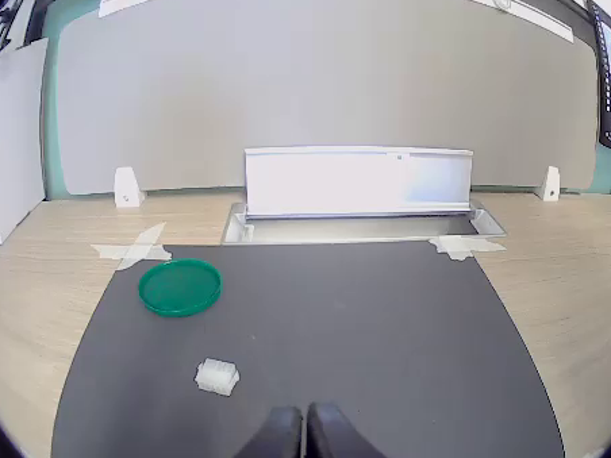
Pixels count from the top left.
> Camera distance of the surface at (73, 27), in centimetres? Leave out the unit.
37.0
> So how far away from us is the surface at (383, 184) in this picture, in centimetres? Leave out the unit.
50.1
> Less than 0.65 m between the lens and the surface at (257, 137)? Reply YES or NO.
YES
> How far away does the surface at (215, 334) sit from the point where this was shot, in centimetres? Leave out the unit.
29.4
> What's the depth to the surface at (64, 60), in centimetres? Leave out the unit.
40.0
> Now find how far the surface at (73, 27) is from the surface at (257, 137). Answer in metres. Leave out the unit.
0.387
